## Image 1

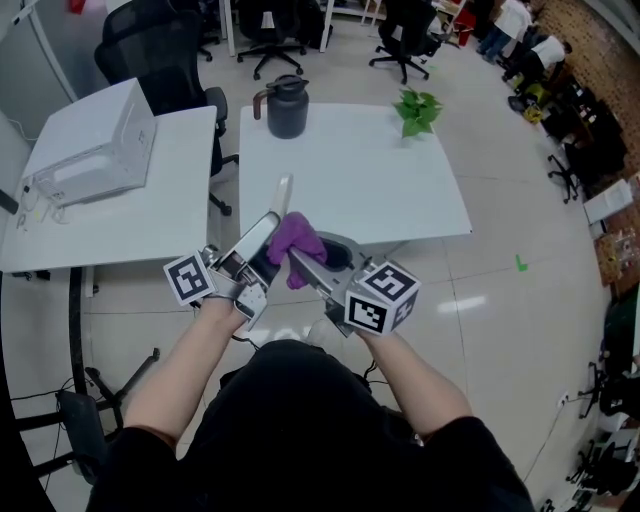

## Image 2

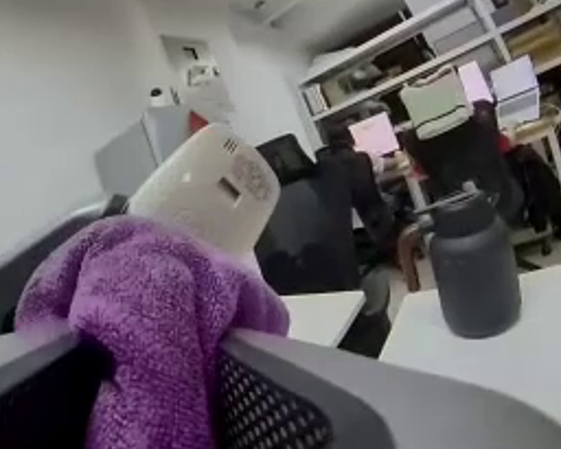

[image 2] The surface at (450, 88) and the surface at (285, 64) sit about 239 centimeters from each other.
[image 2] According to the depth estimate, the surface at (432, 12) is 267 centimeters from the camera.
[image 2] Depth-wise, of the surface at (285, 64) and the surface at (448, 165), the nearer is the surface at (448, 165).
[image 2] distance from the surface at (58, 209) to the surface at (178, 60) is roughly 123 centimeters
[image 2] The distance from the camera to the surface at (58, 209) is 129 centimeters.
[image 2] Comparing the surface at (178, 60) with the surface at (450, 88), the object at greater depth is the surface at (178, 60).
